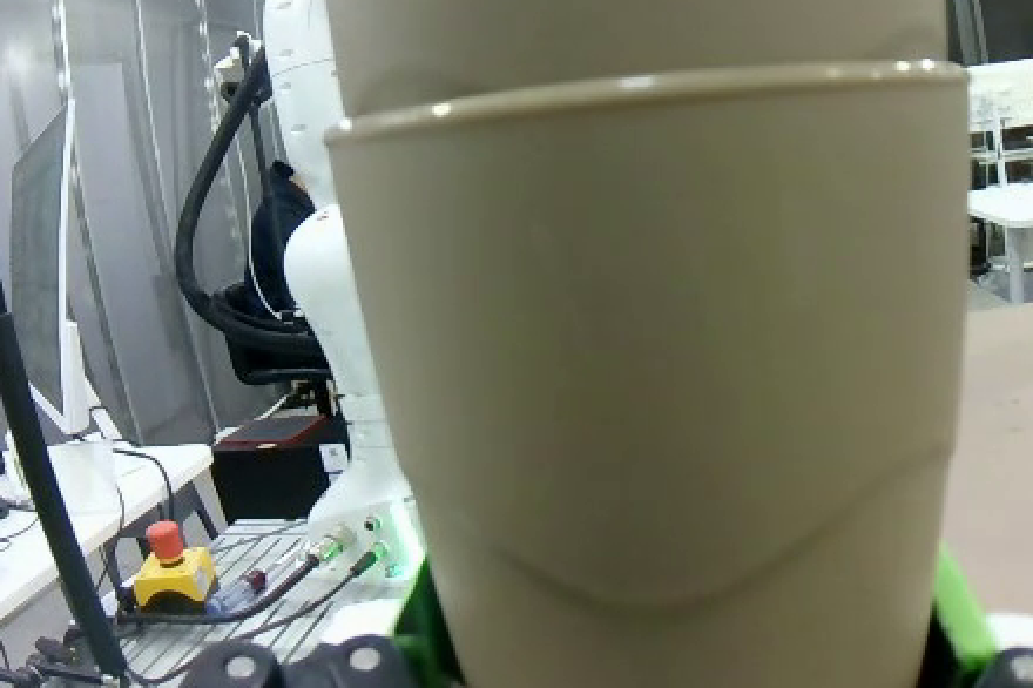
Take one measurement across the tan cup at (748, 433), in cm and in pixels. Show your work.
Real span ≈ 5.7 cm
Edge pixels: (397, 446), (953, 426)
Apparent span = √((953 - 397)² + (446 - 426)²) = 556 px
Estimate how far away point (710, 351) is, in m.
0.066
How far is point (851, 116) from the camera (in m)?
0.064
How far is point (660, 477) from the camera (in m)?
0.070
